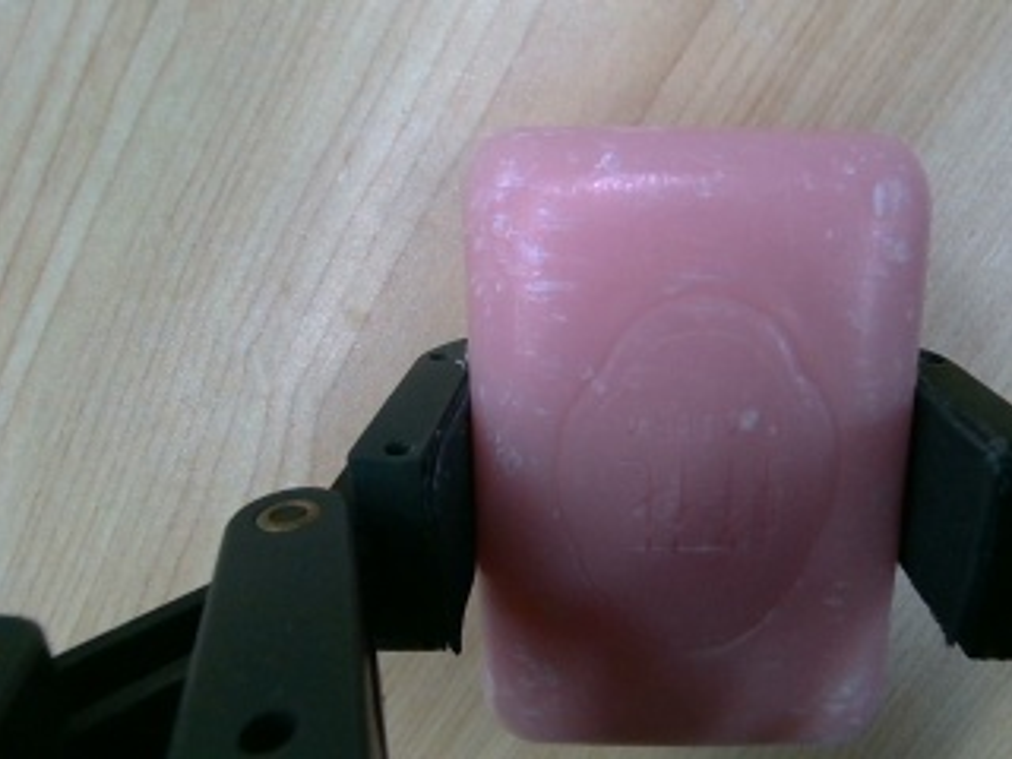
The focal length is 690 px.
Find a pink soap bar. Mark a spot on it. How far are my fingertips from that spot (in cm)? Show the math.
Where the fingertips would meet: at (668, 392), depth: about 11.2 cm
Pink soap bar: at (697, 260), depth: about 6.6 cm
Ahead = object depth - fingertip depth = 6.6 - 11.2 = -4.6 cm
Right of the fingertips: about -0.1 cm
Down from the fingertips: about -1.3 cm
Distance = sqrt(ahead^2 + right^2 + down^2) = sqrt((-4.6)^2 + (-0.1)^2 + (-1.3)^2) = 4.8 cm
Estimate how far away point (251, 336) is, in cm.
10.4
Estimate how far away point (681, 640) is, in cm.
7.4
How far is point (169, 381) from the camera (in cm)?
10.6
